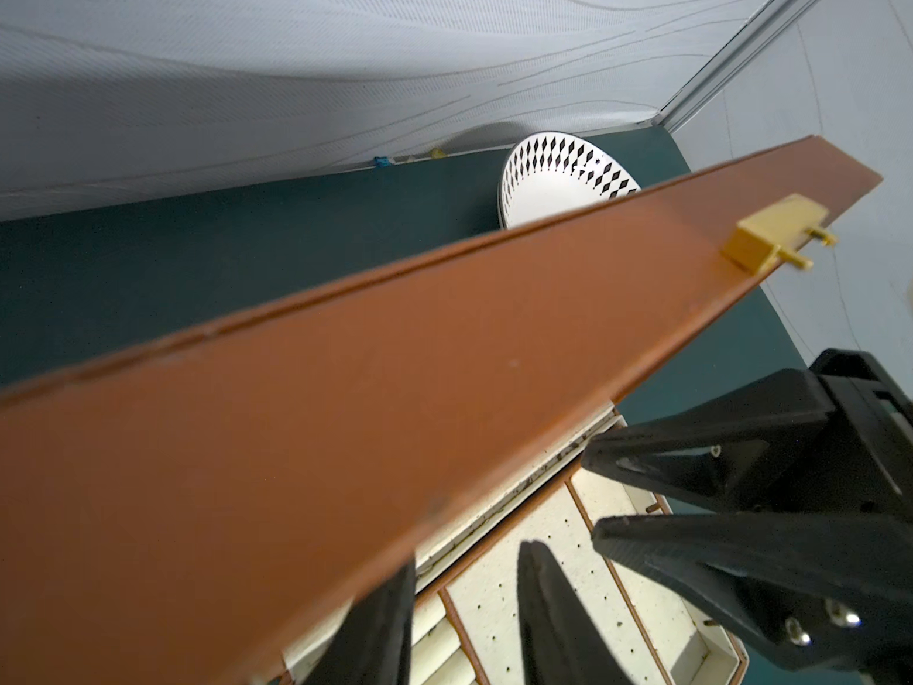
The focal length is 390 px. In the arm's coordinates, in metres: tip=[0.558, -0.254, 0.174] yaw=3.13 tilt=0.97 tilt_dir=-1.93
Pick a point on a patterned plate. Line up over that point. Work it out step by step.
Patterned plate: at (559, 175)
Going straight down, the gripper lands at: (349, 541)
Gap right in the picture ≈ 0.165 m
Gap up in the picture ≈ 0.305 m
Picture right, in the arm's axes = (cos(yaw), sin(yaw)) = (cos(3.13), sin(3.13)) = (-1.000, 0.012)
Picture up, in the arm's axes = (-sin(yaw), cos(yaw)) = (-0.012, -1.000)
Move = gap right · picture right + gap up · picture up = 0.165 · (-1.000, 0.012) + 0.305 · (-0.012, -1.000) = (-0.169, -0.303) m
Target = tip + move = (0.558, -0.254) + (-0.169, -0.303) = (0.389, -0.557) m
Distance to move = √((-0.169)² + (-0.303)²) = 0.347 m
Lined up already (within 0.02 m)? 0.347 ≥ 0.02, so no
